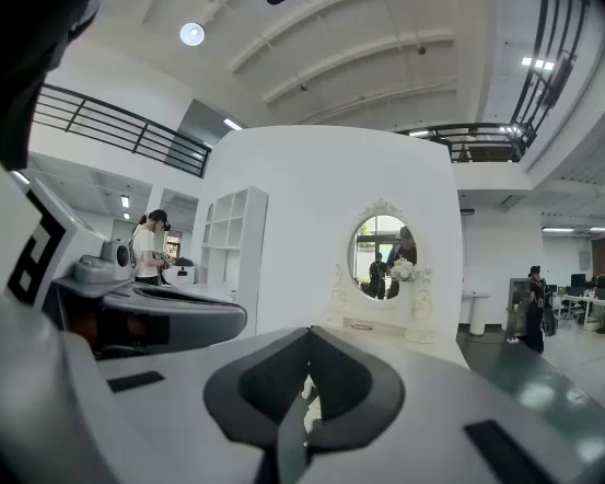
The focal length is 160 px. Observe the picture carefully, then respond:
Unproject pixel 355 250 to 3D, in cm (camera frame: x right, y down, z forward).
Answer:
(36.5, 5.6, 111.1)

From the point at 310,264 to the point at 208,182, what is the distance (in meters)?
2.831

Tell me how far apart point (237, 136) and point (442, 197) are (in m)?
3.168

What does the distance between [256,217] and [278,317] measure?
0.981 metres

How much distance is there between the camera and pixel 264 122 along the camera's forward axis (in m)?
4.379

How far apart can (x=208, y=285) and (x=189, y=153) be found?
3.183 metres

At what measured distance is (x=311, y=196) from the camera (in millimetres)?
1392

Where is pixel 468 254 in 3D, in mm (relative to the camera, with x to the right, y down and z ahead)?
(2730, 183, 1970)

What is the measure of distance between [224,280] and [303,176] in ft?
5.229

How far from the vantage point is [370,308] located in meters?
0.964

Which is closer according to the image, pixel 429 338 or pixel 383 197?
pixel 429 338

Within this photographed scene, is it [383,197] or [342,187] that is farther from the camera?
[342,187]

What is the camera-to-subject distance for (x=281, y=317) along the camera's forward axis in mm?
1389

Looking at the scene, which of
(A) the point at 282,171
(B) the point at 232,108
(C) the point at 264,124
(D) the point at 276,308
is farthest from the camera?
(C) the point at 264,124

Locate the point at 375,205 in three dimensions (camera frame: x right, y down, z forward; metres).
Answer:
(0.494, -0.253, 1.045)

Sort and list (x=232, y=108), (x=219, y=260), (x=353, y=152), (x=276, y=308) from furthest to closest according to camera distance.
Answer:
(x=232, y=108) > (x=219, y=260) > (x=276, y=308) > (x=353, y=152)

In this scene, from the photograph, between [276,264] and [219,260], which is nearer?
[276,264]

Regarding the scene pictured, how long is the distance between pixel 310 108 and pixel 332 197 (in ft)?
15.241

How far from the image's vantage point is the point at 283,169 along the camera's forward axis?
5.499 feet

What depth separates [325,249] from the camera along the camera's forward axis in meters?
1.229

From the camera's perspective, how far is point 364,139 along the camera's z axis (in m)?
1.183

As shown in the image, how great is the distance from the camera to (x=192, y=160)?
3.221 metres

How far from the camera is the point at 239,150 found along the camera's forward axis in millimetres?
2401
